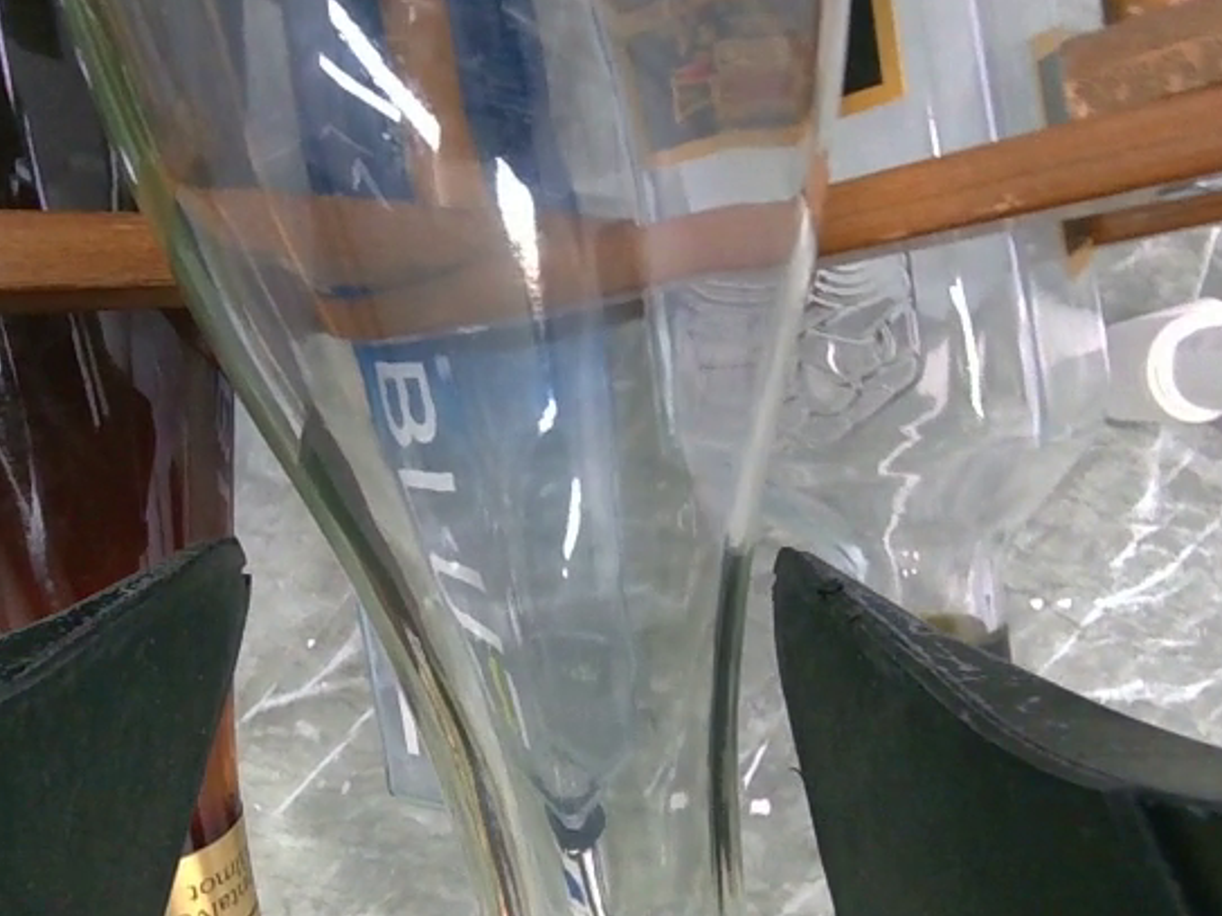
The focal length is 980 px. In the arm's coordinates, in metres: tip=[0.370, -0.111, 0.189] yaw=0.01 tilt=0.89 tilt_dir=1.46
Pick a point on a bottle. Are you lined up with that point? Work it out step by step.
Bottle: pixel (48, 415)
Going straight down, the gripper lands at: (453, 504)
Error right in the picture ~ -0.074 m
Error up in the picture ~ 0.024 m
Picture right, in the arm's axes = (cos(yaw), sin(yaw)) = (cos(0.01), sin(0.01)) = (1.000, 0.010)
Picture up, in the arm's axes = (-sin(yaw), cos(yaw)) = (-0.010, 1.000)
Move = error right * picture right + error up * picture up = -0.074 * (1.000, 0.010) + 0.024 * (-0.010, 1.000) = (-0.074, 0.023) m
Target = tip + move = (0.370, -0.111) + (-0.074, 0.023) = (0.296, -0.088) m
Length of the move = sqrt((-0.074)**2 + 0.023**2) = 0.077 m
Lined up (within 0.02 m)? 0.077 >= 0.02, so no
